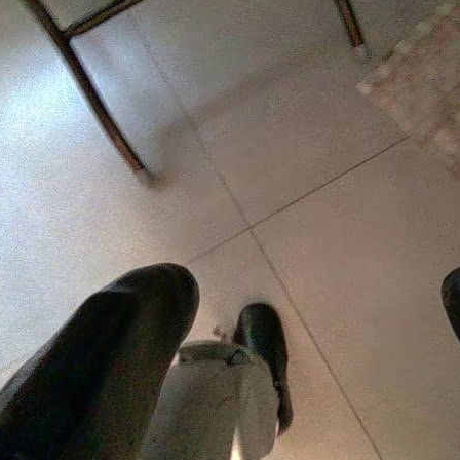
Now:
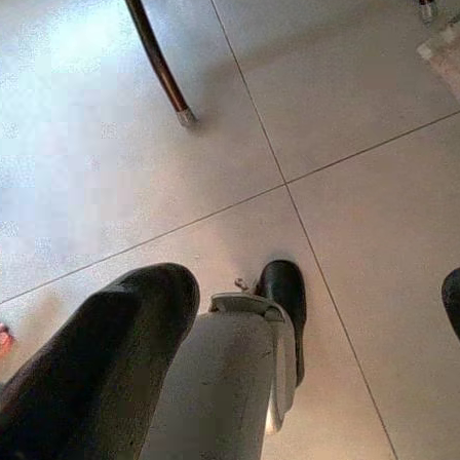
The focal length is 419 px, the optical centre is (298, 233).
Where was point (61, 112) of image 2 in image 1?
[17, 186]
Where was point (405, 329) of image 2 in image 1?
[385, 353]
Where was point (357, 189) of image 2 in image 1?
[320, 223]
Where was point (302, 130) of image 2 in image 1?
[259, 175]
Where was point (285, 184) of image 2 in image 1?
[250, 228]
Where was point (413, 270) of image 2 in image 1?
[384, 294]
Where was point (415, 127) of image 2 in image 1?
[366, 158]
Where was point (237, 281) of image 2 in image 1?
[215, 329]
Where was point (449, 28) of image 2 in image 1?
[382, 65]
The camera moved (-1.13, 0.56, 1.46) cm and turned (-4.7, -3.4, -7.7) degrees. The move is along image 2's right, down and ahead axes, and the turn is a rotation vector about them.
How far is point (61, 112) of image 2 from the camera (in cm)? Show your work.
Match in image 1: (17, 186)
Lens distortion: small
Without the rotation = (17, 186) rotated by (4.7, 3.4, 7.7) degrees = (58, 118)
Parallax in y = 118 - 112 = 6 px, too small to triangulate
Depth by eye ≈ 68.8 cm
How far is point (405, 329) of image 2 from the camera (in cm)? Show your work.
Match in image 1: (385, 353)
Lens distortion: small
Without the rotation = (385, 353) rotated by (4.7, 3.4, 7.7) degrees = (395, 330)
Parallax in x = 395 - 405 = -10 px
Pixels from centre = 395 - 298 = 97 px
Depth = (focal length · move right - pixels from centre · move ahead) / parallax = (419 · (-1.13) - 97 · 1.46) / (-10) = (-473.47 - 141.62) / (-10) = -615.09 / (-10) = 61.5 cm
